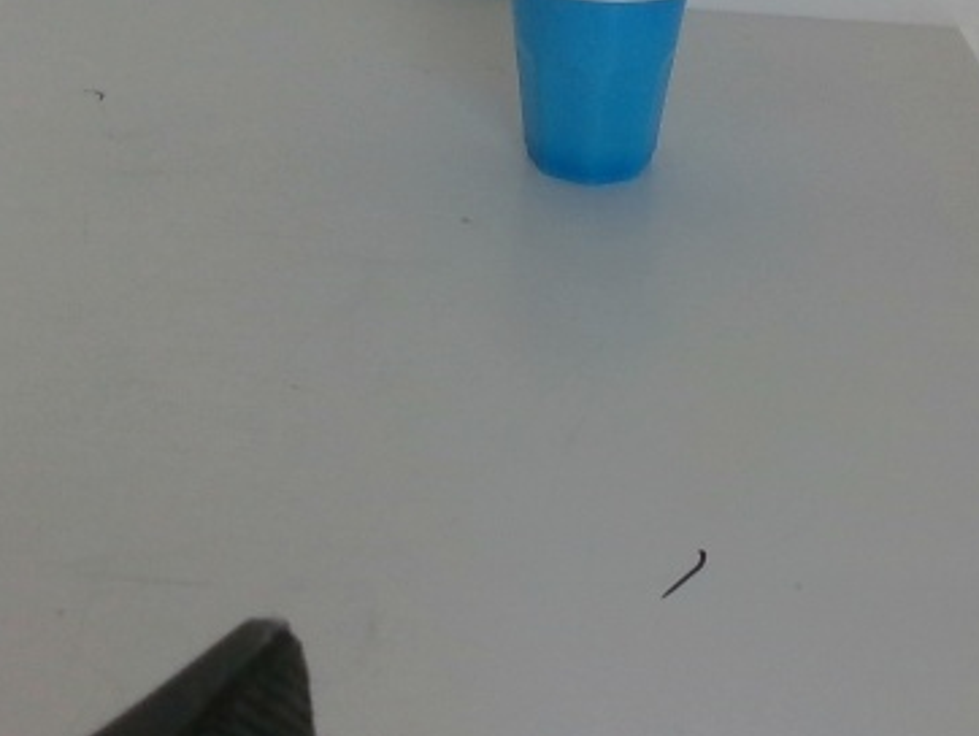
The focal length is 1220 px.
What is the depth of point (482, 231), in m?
0.434
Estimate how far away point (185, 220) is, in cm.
42.1
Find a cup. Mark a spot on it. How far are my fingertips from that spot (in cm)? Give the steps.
Where the fingertips would meet: pixel (692, 699), depth ≈ 11.9 cm
Cup: pixel (580, 131), depth ≈ 46.1 cm
Ahead = object depth − fingertip depth = 46.1 − 11.9 = 34.2 cm
Right of the fingertips ≈ -2.4 cm
Down from the fingertips ≈ -12.3 cm
Total distance = √(ahead² + right² + down²) = √(34.2² + (-2.4)² + (-12.3)²) = 36.4 cm
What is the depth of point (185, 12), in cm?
55.5
